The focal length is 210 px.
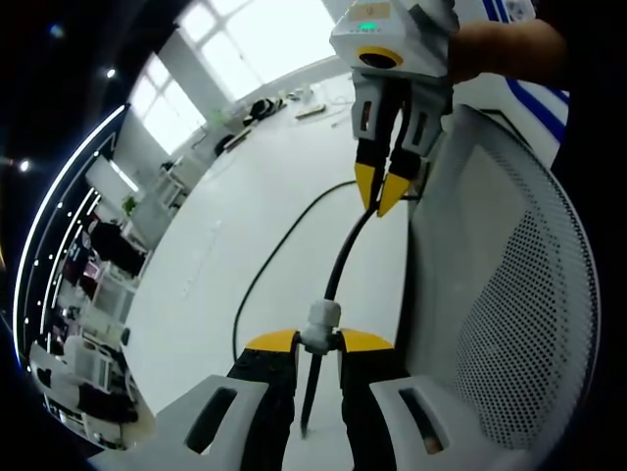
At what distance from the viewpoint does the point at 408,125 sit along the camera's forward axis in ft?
0.441

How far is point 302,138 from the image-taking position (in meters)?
0.766

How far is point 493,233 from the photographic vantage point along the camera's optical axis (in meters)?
0.148

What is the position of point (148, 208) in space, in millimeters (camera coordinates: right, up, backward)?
(-1247, 211, -1148)

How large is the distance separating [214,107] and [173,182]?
1.302 metres

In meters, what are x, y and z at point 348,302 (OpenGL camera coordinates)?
(0.051, -0.106, -0.320)

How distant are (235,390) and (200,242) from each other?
72.2cm

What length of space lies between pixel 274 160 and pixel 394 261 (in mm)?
618

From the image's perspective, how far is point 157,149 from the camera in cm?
294.8

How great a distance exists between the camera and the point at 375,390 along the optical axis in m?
0.052

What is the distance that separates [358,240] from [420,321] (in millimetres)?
186

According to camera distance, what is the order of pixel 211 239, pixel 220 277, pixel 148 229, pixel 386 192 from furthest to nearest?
pixel 148 229 → pixel 211 239 → pixel 220 277 → pixel 386 192

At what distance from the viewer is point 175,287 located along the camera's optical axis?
0.578m

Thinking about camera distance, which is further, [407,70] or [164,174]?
[164,174]

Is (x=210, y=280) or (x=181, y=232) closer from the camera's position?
(x=210, y=280)

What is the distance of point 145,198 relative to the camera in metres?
1.127

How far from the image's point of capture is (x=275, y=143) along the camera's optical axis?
867 millimetres

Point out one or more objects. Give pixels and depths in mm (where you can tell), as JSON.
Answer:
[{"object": "thin black cable", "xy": [345, 251]}, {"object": "white table", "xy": [245, 215], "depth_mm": 609}, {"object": "small pale-grey plastic cable gland", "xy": [321, 321]}]
